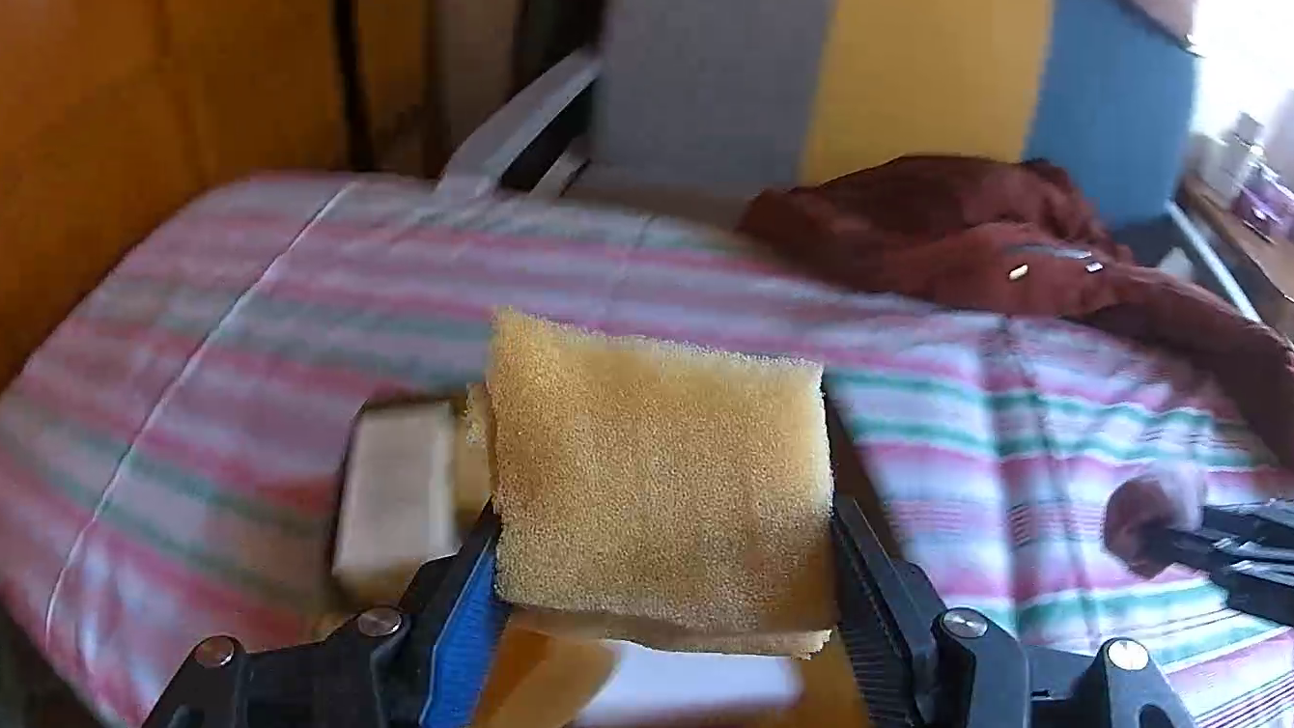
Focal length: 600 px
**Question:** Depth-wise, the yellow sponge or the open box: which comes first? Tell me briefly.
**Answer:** The yellow sponge is closest.

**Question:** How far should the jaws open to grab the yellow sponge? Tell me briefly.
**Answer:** It measures about 6.5 centimeters.

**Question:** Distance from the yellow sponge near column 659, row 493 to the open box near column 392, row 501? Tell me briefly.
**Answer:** It's about 20.5 centimeters.

